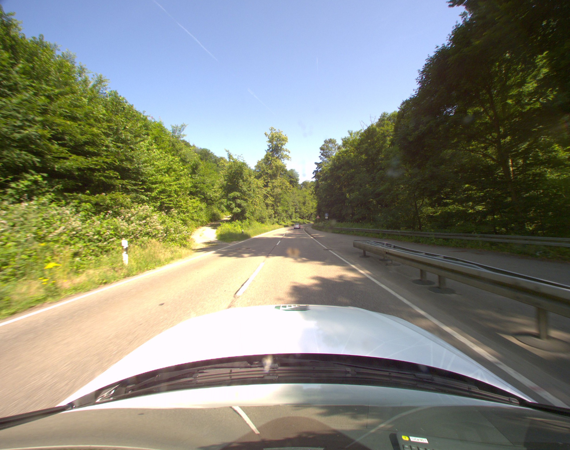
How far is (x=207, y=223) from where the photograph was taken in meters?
35.6

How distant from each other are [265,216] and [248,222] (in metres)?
20.6

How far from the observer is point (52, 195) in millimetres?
9289

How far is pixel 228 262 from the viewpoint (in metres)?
8.93

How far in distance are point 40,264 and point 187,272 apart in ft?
11.4

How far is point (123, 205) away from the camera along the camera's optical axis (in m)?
11.5

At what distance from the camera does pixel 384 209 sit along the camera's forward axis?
25.4 m

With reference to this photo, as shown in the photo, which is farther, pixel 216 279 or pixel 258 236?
pixel 258 236

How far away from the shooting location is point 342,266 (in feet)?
25.8

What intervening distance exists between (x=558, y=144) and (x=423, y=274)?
30.5ft

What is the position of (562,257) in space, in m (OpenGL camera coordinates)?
(9.53, -1.16, -7.42)

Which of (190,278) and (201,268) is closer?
(190,278)

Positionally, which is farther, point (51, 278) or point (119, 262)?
point (119, 262)

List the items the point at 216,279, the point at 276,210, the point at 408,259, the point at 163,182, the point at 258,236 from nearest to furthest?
the point at 408,259
the point at 216,279
the point at 163,182
the point at 258,236
the point at 276,210

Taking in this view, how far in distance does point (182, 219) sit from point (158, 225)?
568 cm

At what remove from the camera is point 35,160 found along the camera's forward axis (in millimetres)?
7847

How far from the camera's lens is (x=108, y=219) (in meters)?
10.3

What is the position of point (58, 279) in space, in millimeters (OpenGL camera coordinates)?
(-5629, -1350, -5208)

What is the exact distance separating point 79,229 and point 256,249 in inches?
322

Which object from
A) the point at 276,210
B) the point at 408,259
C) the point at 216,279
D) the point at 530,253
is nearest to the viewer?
the point at 408,259

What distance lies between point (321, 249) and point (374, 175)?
19.0m

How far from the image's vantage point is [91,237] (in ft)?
26.7

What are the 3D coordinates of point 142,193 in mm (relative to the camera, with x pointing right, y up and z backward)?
(-9530, 1944, -13910)
